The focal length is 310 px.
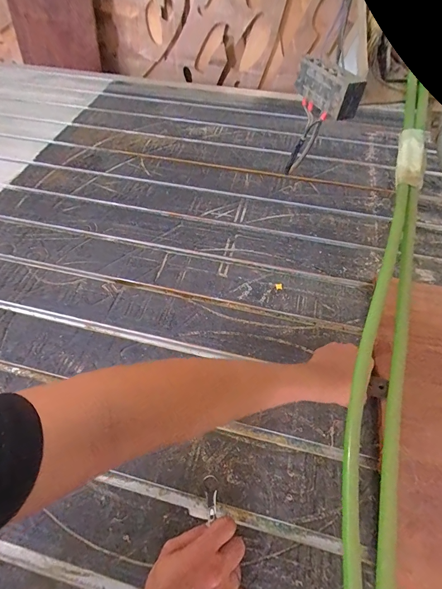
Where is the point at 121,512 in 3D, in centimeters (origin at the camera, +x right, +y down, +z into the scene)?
(-12.4, 27.2, 38.9)

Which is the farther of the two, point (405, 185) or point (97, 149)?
point (97, 149)

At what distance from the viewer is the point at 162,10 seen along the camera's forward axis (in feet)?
4.706

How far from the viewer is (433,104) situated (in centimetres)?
29.0

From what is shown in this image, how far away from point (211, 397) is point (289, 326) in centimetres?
30.1

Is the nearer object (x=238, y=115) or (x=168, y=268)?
(x=168, y=268)

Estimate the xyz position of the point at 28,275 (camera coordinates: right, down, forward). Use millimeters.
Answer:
(-372, -37, 602)

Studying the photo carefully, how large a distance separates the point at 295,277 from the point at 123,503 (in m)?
0.450

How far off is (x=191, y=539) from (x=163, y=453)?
107mm

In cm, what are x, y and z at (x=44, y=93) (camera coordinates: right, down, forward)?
(-62.4, -70.9, 110.1)

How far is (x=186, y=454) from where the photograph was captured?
1.397 ft

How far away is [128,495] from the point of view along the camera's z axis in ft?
1.310

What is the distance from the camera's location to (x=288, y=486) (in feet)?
1.324

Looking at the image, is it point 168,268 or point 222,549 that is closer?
point 222,549

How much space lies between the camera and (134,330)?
0.539m

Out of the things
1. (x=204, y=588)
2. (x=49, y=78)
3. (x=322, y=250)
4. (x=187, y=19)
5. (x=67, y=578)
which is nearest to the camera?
(x=204, y=588)

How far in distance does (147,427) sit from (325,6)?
173.4 cm

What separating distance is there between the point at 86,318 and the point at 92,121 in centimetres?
77.0

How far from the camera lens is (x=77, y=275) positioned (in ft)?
1.985

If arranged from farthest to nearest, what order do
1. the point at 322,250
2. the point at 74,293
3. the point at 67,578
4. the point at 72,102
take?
the point at 72,102 → the point at 322,250 → the point at 74,293 → the point at 67,578

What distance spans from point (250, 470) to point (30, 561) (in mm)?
278

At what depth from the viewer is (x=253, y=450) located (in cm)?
42.6

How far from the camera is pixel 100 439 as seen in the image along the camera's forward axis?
0.713 feet
